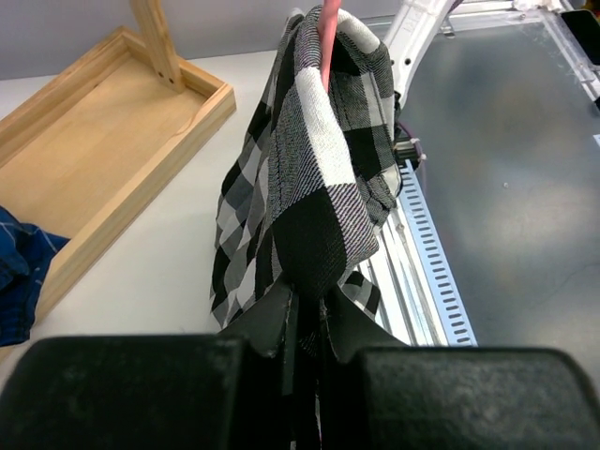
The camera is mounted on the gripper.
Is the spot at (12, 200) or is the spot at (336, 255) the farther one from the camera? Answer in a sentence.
I'd go with the spot at (12, 200).
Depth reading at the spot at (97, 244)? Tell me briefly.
Somewhere near 48.5 cm.
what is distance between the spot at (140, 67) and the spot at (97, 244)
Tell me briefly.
Close to 33.7 cm.
